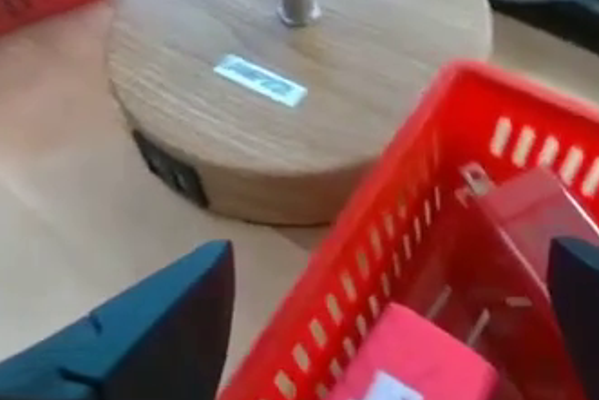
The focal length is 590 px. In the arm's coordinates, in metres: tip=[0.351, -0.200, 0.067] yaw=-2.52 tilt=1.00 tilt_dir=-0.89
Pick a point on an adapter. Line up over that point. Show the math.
Adapter: at (402, 395)
Where the gripper would land: (406, 335)
Gap right in the picture ≈ -0.001 m
Gap up in the picture ≈ -0.014 m
Picture right, in the arm's axes = (cos(yaw), sin(yaw)) = (cos(-2.52), sin(-2.52)) = (-0.813, -0.582)
Picture up, in the arm's axes = (-sin(yaw), cos(yaw)) = (0.582, -0.813)
Move = gap right * picture right + gap up * picture up = -0.001 * (-0.813, -0.582) + (-0.014) * (0.582, -0.813) = (-0.007, 0.012) m
New position = tip + move = (0.351, -0.200) + (-0.007, 0.012) = (0.344, -0.188) m
Distance to move = sqrt((-0.007)^2 + 0.012^2) = 0.014 m
Lined up before the move (within 0.02 m)? 0.014 < 0.02, so yes
